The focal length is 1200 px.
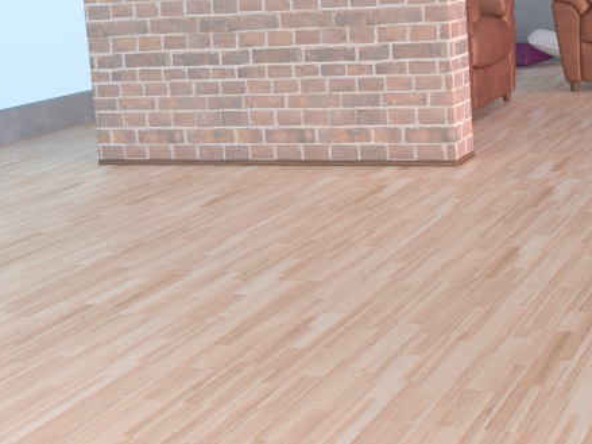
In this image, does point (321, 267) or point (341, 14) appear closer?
point (321, 267)

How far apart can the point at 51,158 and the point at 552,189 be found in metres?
2.18

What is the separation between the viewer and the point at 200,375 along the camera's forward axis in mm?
2149

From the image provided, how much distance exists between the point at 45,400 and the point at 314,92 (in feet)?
7.27

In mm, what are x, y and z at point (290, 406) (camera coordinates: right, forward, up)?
(-8, 1966, -298)

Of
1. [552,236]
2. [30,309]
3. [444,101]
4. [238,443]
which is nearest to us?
[238,443]

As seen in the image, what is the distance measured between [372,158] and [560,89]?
2.04 meters

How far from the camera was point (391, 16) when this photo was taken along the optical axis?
3941 millimetres

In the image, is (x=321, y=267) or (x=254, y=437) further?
(x=321, y=267)

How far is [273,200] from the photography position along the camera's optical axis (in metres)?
3.64

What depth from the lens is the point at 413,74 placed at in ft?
13.0

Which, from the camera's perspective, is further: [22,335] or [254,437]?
[22,335]

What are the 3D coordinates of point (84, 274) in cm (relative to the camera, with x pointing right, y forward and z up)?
(-51, 293, -12)

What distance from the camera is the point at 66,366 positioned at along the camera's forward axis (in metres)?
2.26

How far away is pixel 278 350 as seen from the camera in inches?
88.6

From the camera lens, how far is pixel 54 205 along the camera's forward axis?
382 centimetres

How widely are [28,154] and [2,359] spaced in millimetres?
2735

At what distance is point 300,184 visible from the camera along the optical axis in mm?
3863

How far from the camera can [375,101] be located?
4.03 metres

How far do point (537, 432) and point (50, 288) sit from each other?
1.41 m

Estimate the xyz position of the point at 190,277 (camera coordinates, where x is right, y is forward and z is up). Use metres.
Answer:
(-0.24, 2.82, -0.13)

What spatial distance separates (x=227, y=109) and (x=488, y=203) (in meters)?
1.26

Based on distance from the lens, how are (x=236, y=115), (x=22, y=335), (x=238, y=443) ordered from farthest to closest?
(x=236, y=115) → (x=22, y=335) → (x=238, y=443)
